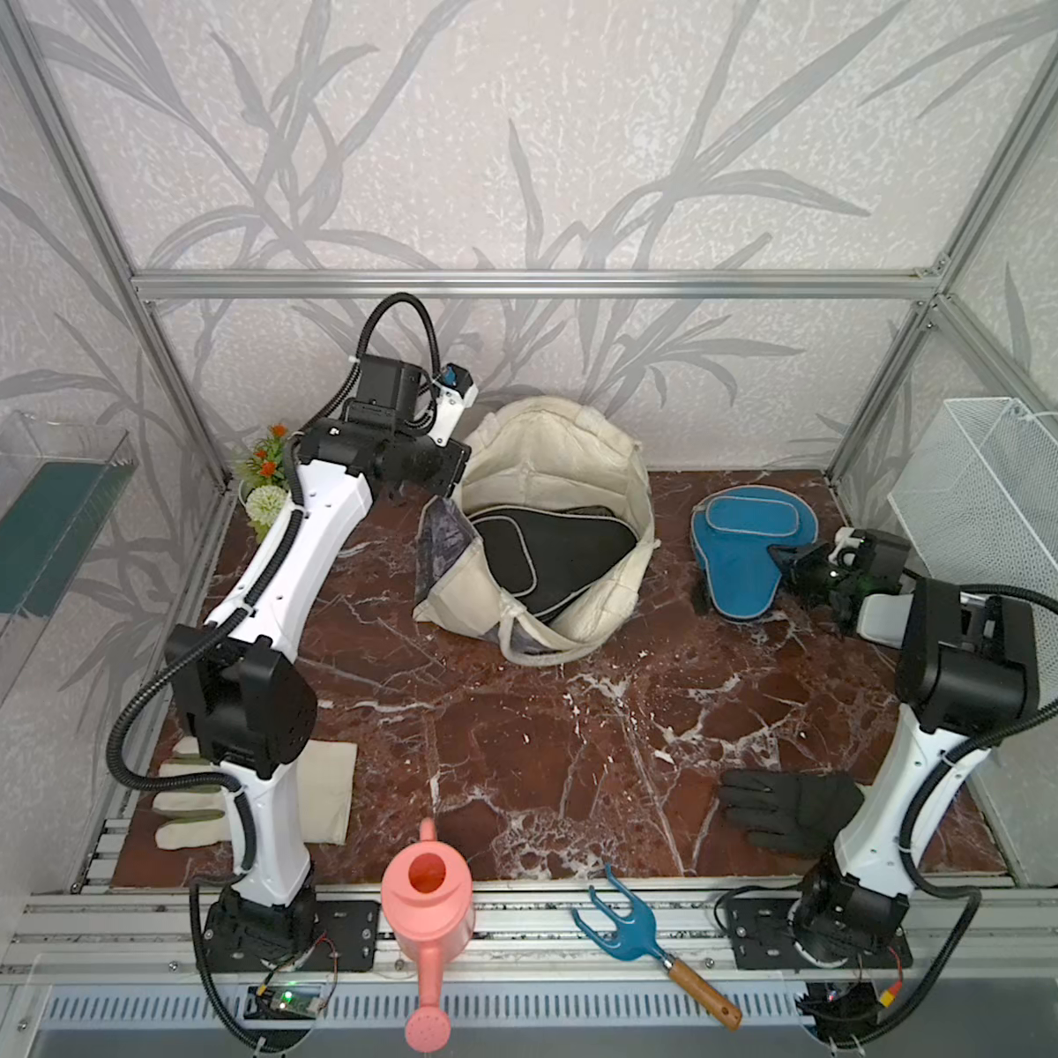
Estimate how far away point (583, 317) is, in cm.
103.4
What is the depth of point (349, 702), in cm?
94.4
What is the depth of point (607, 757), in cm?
89.1
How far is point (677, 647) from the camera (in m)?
1.001
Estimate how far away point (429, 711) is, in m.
0.934
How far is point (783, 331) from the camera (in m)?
1.055
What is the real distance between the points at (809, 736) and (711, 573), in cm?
27.8
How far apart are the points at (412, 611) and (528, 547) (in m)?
0.228
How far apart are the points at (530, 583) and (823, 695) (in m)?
0.465
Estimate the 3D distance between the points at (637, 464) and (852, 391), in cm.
54.1
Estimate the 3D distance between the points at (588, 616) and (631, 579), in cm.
7.3
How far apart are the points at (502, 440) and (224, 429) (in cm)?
57.9
